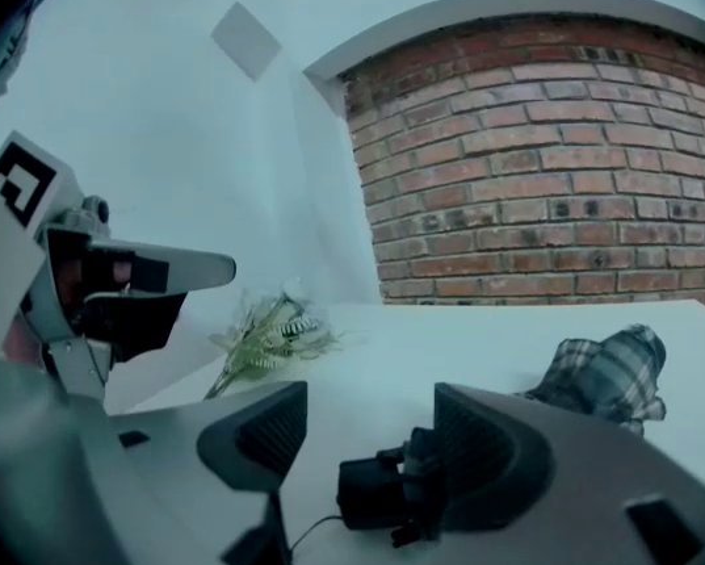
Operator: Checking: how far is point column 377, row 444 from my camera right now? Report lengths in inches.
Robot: 4.8 in.
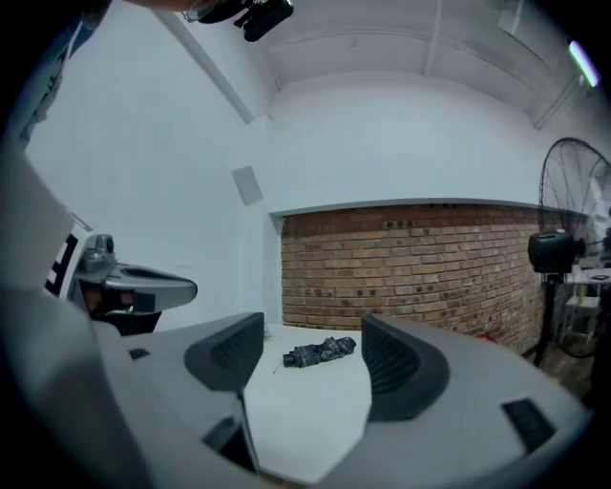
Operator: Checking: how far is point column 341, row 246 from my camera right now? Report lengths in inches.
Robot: 35.1 in.
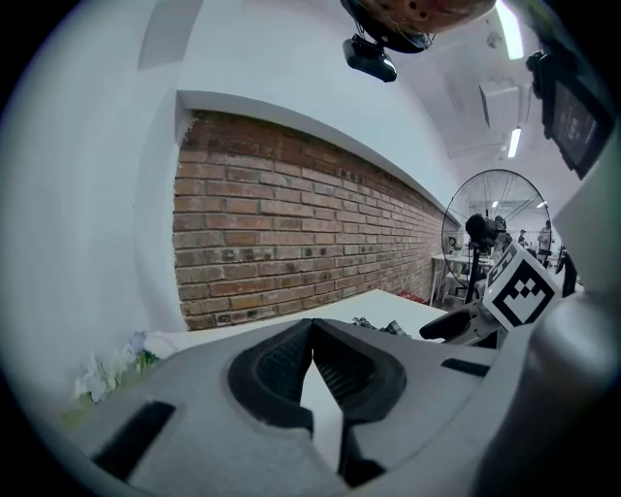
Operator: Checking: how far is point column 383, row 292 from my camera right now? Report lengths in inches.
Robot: 21.1 in.
